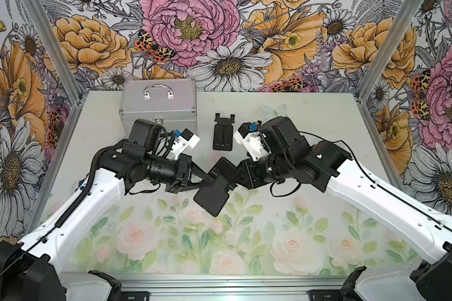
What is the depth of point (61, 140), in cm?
116.2
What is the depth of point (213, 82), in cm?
123.7
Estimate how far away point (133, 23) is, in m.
1.029
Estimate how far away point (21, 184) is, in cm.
91.8
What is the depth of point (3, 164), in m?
0.835
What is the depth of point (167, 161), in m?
0.674
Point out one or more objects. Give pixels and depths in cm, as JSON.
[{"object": "black folded phone stand front", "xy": [223, 131], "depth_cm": 102.9}]
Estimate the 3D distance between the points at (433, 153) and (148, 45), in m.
0.985
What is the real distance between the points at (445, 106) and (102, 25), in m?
1.088
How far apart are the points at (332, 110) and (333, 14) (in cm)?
37.8
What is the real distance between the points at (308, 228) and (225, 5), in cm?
73.9
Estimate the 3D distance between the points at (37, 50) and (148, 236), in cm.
71.1
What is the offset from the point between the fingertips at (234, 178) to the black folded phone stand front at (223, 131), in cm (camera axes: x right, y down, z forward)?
-1.2, -10.8, 27.4
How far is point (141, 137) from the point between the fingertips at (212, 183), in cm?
20.7
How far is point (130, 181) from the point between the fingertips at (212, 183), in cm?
21.0
